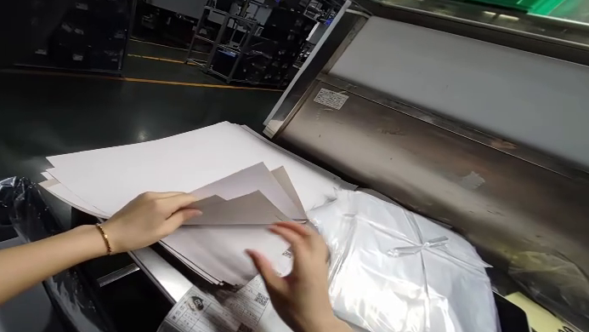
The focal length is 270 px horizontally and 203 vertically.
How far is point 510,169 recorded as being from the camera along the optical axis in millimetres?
658

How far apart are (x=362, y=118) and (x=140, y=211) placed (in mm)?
585

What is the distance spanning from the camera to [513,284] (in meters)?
0.65

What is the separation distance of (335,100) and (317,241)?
522 millimetres

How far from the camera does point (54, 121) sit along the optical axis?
1449mm

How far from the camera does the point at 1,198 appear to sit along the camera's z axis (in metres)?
0.34

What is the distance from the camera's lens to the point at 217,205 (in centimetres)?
26.1

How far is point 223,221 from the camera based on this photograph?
283mm

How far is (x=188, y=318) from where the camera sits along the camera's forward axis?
0.24 meters

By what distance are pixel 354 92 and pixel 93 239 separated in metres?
0.64

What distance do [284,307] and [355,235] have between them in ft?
0.79

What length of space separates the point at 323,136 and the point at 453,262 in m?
0.42

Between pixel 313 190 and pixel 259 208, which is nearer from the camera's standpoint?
pixel 259 208

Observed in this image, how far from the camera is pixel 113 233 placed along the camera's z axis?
19.0 cm

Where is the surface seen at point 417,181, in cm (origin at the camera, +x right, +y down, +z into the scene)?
(24.7, 4.9, 70.6)

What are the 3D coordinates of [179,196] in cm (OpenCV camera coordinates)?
(-10.7, 3.9, 23.6)

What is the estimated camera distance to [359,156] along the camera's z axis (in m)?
0.73

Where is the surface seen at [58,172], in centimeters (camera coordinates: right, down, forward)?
(-31.6, 0.9, 28.8)

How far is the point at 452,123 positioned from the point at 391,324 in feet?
1.61
